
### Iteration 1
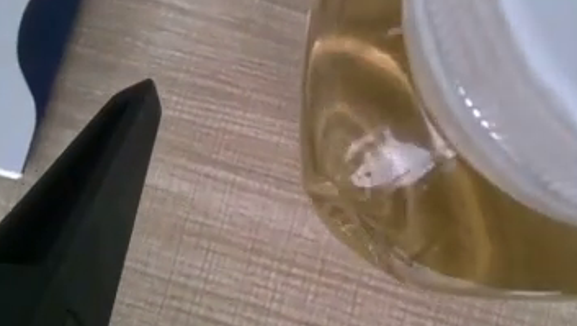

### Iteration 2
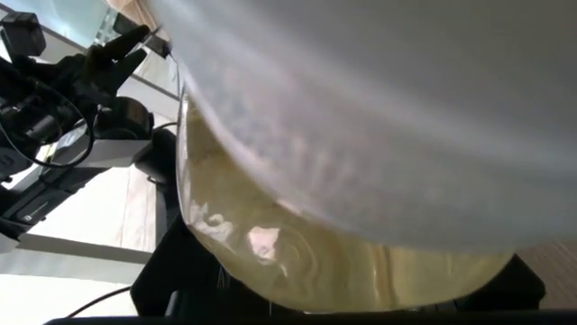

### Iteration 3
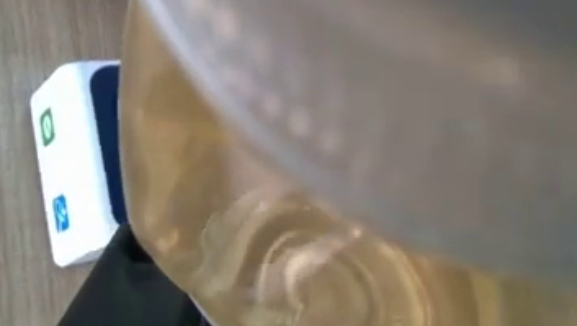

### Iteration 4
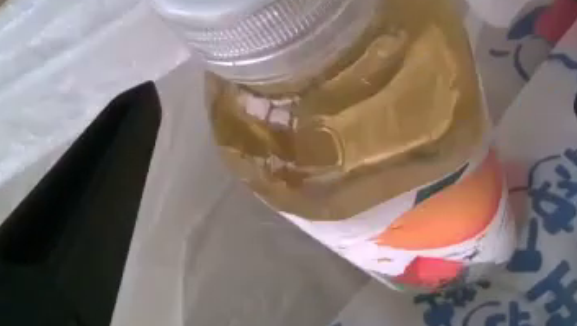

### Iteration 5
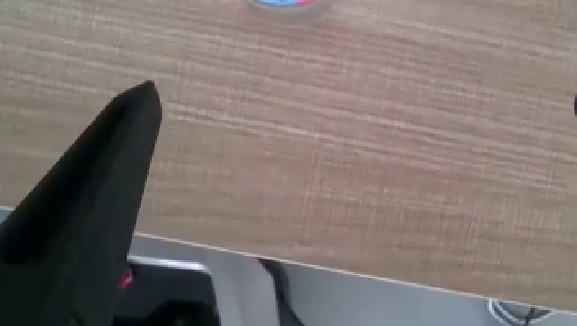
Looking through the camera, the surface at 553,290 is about 0.262 m away.
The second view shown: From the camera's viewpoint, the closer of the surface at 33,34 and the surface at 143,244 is the surface at 33,34.
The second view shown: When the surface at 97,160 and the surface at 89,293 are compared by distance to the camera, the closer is the surface at 97,160.
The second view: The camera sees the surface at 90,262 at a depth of 1.672 m.
